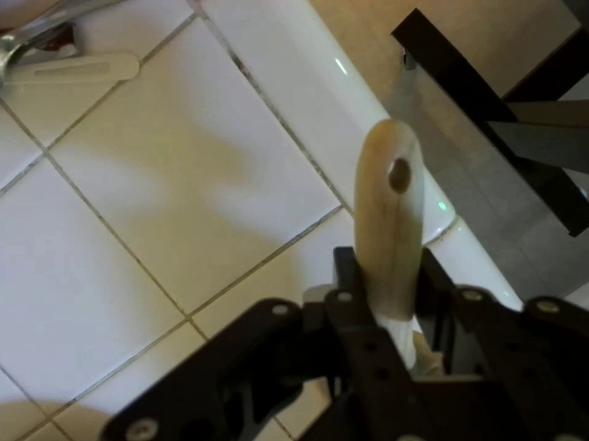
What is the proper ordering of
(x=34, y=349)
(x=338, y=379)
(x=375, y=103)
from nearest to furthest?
(x=338, y=379) → (x=375, y=103) → (x=34, y=349)

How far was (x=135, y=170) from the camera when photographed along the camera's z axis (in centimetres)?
23.2

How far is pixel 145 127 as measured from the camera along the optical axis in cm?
22.7

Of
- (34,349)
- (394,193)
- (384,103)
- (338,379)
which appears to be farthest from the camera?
(384,103)

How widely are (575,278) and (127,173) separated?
1.141m

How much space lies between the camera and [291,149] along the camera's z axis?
221mm

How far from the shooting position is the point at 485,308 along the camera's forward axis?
0.120 metres

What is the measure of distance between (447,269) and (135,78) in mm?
181

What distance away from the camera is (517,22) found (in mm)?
990

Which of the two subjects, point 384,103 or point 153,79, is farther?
point 384,103

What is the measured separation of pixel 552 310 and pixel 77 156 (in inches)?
8.71

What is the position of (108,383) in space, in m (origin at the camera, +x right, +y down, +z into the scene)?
(-0.108, 0.094, 0.262)

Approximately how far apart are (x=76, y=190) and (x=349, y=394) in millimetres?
201

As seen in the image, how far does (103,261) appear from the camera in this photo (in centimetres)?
24.5

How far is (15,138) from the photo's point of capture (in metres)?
0.235

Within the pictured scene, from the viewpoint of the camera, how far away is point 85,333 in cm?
25.6

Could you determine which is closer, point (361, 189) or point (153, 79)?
point (361, 189)

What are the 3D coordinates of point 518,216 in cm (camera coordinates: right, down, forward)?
(53.2, -0.9, 105.8)

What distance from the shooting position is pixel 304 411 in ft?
0.831

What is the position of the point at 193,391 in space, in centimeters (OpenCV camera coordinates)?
(-2.0, 3.5, 9.1)

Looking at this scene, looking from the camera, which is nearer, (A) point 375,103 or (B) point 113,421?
(B) point 113,421

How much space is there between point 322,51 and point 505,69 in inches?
37.62
